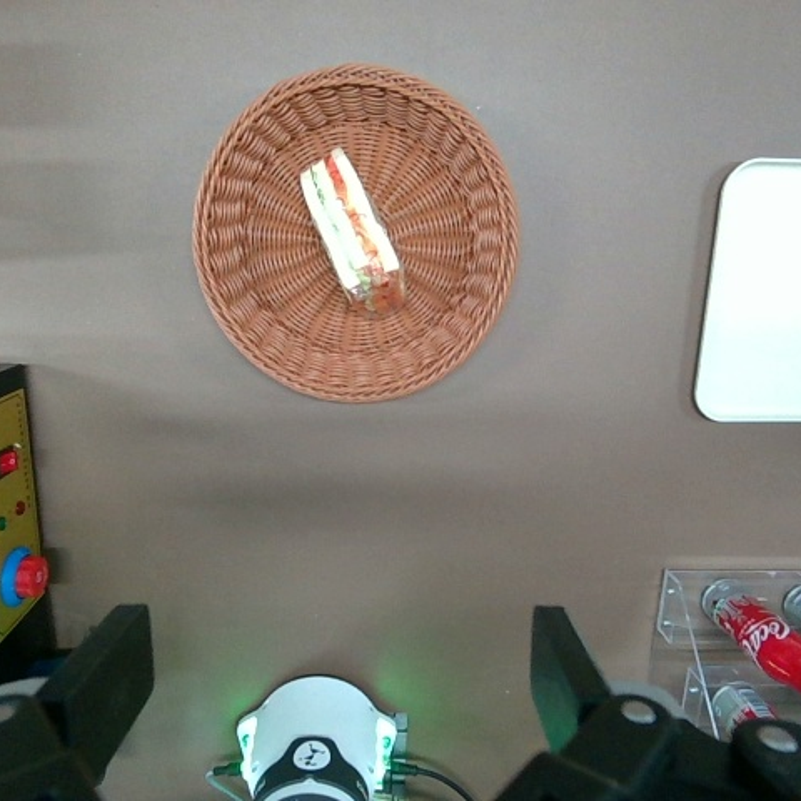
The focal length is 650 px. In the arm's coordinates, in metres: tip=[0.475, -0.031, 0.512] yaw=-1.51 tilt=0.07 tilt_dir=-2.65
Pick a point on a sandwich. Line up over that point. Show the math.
Sandwich: pixel (349, 229)
Spot straight below the gripper: (365, 348)
Gap right in the picture ≈ -0.009 m
Gap up in the picture ≈ 0.111 m
Picture right, in the arm's axes = (cos(yaw), sin(yaw)) = (cos(-1.51), sin(-1.51)) = (0.061, -0.998)
Picture up, in the arm's axes = (-sin(yaw), cos(yaw)) = (0.998, 0.061)
Move = gap right × picture right + gap up × picture up = -0.009 × (0.061, -0.998) + 0.111 × (0.998, 0.061) = (0.110, 0.016) m
Goal = tip + move = (0.475, -0.031) + (0.110, 0.016) = (0.585, -0.015) m
Length of the move = √(0.110² + 0.016²) = 0.111 m
Lined up already (within 0.02 m)? 0.111 ≥ 0.02, so no
